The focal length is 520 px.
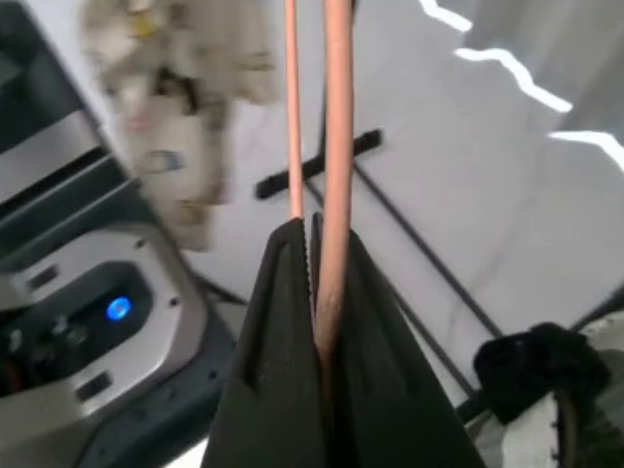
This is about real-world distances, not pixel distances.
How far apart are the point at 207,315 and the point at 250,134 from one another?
44.16 inches

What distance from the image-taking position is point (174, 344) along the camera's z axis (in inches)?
14.78

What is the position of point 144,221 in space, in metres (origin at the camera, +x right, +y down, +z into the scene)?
(-0.145, -0.010, 0.439)

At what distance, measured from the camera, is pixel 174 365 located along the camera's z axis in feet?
1.235

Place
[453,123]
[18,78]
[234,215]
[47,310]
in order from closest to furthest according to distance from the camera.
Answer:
[47,310]
[18,78]
[234,215]
[453,123]

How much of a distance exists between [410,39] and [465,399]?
1.131m

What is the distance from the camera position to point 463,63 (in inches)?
65.43

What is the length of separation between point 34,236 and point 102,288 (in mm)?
89

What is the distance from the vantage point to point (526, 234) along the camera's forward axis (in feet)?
4.457

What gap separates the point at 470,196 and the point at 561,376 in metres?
0.809

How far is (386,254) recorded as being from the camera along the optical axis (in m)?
1.302

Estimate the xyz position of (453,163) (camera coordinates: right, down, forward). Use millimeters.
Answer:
(382, -190, 1463)

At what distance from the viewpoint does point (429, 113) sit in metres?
1.552

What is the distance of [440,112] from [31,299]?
136.6cm

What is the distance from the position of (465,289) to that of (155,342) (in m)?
1.010

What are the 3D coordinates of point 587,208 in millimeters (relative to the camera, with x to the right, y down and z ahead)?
(708, -64, 1408)

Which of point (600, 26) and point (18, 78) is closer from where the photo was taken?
point (18, 78)

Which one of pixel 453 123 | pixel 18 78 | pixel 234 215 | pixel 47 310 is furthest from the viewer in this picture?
pixel 453 123

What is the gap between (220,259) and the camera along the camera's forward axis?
126.9 cm

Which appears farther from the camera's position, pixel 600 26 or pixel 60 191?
pixel 600 26

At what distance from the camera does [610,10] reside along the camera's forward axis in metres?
1.341

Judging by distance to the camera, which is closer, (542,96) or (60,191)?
(60,191)

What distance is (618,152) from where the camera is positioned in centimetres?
149.1
